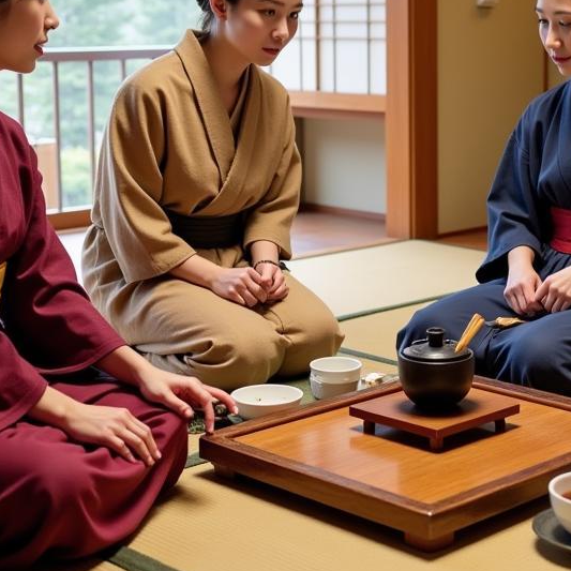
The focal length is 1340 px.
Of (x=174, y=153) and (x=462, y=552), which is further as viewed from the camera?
(x=174, y=153)

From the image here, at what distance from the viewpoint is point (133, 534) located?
8.48ft

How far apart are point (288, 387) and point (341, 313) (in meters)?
1.39

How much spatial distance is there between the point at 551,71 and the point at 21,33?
457 centimetres

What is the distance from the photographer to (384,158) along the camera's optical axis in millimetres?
6841

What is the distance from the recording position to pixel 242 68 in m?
3.74

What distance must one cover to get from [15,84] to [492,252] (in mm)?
3712

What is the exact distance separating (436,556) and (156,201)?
1.53 metres

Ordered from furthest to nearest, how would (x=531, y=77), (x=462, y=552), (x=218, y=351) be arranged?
(x=531, y=77) → (x=218, y=351) → (x=462, y=552)

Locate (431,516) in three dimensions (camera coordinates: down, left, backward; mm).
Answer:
(412, -261, -2405)

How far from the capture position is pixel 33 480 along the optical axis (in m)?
2.36

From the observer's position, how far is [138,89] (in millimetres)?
3592

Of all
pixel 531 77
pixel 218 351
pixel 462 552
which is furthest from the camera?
pixel 531 77

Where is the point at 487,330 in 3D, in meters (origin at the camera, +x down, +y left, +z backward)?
(0.12, -0.54, -3.56)

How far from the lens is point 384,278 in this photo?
5269 millimetres

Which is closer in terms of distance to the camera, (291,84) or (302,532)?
(302,532)

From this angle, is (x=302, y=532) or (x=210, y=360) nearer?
(x=302, y=532)

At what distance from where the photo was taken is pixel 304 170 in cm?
727

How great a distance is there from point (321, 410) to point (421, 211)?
3.22m

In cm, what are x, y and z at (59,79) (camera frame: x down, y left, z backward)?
(-108, 118, -701)

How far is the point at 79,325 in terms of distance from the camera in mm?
2821

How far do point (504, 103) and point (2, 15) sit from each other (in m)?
4.38

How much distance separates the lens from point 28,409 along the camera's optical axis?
8.19 ft
